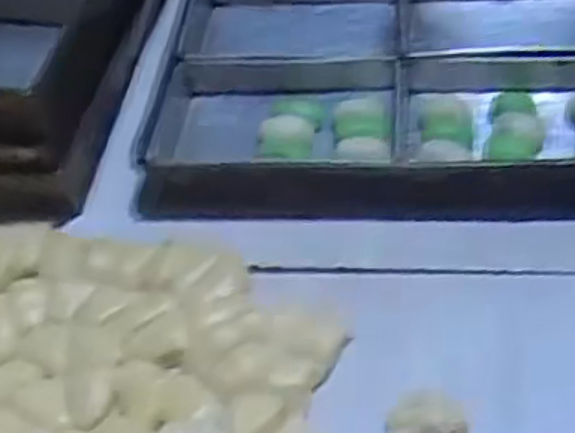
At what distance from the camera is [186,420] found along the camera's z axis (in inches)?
24.02

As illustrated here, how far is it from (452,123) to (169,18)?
0.348 meters

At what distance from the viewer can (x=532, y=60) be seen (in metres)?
0.763

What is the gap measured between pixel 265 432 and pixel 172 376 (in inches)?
3.30

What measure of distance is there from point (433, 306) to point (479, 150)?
0.161m

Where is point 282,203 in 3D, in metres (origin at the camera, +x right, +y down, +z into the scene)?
(-0.004, -0.012, 0.716)

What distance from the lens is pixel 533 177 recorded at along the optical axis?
660mm

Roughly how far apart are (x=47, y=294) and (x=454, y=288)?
32.2 centimetres

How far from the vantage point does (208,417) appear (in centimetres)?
60.6

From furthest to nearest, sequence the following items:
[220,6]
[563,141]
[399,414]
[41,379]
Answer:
[220,6] > [563,141] > [41,379] > [399,414]

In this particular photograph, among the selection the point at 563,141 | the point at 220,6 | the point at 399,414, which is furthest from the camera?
the point at 220,6

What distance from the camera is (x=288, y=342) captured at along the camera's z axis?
2.067ft

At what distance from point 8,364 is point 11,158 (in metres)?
0.167

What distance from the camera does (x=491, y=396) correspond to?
611 mm

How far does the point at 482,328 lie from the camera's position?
0.640 m

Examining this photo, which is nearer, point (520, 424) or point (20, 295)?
point (520, 424)

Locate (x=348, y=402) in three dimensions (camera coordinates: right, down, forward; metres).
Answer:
(0.044, 0.132, 0.608)

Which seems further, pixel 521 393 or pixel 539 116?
pixel 539 116

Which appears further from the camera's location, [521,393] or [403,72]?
[403,72]

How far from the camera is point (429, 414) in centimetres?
57.5

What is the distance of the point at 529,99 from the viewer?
2.482 ft

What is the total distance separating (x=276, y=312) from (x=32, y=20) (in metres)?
0.351

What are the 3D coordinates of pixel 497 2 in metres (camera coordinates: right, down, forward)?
(0.217, -0.222, 0.849)
